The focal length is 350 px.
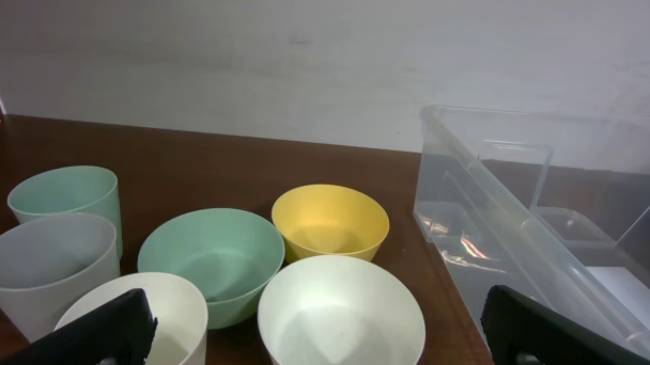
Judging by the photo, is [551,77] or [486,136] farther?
[551,77]

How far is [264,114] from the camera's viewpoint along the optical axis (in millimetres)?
602

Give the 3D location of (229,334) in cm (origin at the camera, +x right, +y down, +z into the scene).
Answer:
(-7.7, 12.3, 27.8)

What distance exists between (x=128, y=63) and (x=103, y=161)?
17.7 cm

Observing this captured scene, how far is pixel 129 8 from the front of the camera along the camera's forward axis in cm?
52.1

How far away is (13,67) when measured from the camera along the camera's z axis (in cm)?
56.6

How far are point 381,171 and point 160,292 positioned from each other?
1.307ft

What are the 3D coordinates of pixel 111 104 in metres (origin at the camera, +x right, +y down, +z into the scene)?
(-0.370, -0.137, 0.595)

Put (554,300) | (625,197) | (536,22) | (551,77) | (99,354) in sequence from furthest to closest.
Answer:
1. (551,77)
2. (536,22)
3. (625,197)
4. (554,300)
5. (99,354)

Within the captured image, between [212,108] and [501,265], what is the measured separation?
20.04 inches

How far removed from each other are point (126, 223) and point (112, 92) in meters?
0.32

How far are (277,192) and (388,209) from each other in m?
0.15

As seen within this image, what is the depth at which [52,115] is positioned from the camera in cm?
60.6

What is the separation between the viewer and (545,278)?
0.670 feet

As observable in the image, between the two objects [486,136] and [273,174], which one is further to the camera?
[273,174]

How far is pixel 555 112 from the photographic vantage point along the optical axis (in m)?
0.60

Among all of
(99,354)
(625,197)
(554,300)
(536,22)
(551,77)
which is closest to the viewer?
(99,354)

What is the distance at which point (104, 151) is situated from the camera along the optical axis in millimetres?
525

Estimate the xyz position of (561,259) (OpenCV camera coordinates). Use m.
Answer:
(0.130, 0.042, 0.190)

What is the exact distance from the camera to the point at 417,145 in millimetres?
627

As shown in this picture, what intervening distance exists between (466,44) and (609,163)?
10.25 inches

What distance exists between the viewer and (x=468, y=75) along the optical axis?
0.57 meters

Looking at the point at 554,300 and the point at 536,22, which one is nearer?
the point at 554,300
